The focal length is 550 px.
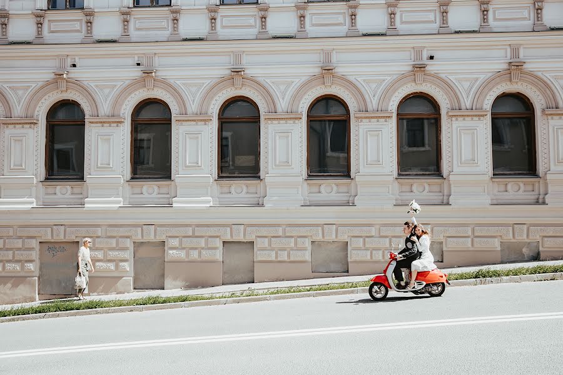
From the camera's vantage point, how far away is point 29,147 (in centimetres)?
1692

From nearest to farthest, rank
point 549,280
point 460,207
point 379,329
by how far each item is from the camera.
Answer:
point 379,329
point 549,280
point 460,207

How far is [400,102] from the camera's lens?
54.1 ft

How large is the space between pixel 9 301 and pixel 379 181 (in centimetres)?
1167

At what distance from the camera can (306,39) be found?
1641cm

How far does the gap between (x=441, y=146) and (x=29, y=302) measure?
1313cm

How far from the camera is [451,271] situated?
48.0 ft

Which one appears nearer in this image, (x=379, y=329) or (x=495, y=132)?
(x=379, y=329)

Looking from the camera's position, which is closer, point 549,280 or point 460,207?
point 549,280

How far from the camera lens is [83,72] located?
16.9m

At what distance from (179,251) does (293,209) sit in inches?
143

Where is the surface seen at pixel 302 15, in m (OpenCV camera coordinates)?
(0.63, -5.20, 16.56)

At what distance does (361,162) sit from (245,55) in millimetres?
4766

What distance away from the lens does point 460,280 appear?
43.7 feet

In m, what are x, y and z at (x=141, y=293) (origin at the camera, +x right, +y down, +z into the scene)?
(-4.10, 3.11, 16.11)

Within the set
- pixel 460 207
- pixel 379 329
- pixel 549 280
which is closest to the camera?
pixel 379 329

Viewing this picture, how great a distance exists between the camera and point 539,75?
1600 cm

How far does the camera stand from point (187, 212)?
644 inches

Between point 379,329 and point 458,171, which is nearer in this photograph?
point 379,329

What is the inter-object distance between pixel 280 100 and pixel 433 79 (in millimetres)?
4559

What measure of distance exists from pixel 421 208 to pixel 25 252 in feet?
39.1

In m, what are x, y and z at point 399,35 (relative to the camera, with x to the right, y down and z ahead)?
(3.49, -4.51, 16.27)

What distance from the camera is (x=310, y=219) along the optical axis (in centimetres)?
1611
